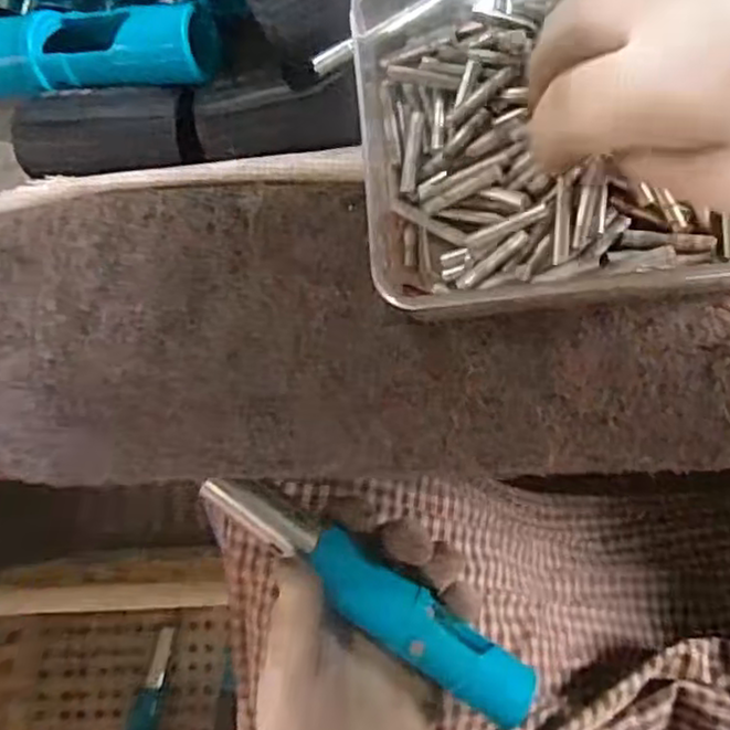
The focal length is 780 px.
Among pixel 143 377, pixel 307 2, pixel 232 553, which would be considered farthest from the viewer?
pixel 232 553

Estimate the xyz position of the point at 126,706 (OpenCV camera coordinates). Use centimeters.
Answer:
(-23.6, 33.6, 86.2)

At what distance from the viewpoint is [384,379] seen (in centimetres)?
27.3

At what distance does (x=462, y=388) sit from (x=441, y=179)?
7.2 cm

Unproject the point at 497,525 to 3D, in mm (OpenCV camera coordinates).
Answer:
(82, 93, 483)

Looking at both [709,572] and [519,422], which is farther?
[709,572]

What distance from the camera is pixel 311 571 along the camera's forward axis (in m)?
0.366

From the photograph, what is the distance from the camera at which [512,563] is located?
1.545 feet

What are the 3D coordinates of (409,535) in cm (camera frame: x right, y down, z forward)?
(2.2, 7.5, 37.1)

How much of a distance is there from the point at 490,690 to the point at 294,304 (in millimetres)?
212

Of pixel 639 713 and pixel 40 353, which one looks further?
pixel 639 713

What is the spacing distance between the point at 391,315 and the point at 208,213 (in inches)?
2.95

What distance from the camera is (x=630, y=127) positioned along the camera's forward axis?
173 mm

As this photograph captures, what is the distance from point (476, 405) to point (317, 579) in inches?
5.40

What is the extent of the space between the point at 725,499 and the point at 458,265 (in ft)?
1.304

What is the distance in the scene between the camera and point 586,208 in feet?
0.761

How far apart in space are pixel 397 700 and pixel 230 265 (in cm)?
23.2

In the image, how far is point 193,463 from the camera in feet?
1.002

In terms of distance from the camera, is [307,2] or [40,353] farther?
[40,353]

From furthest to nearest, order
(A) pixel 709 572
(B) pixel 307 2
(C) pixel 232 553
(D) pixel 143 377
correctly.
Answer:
(A) pixel 709 572, (C) pixel 232 553, (D) pixel 143 377, (B) pixel 307 2

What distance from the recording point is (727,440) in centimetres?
26.4

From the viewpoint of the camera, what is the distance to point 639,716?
43.5cm

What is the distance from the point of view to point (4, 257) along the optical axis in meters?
0.290
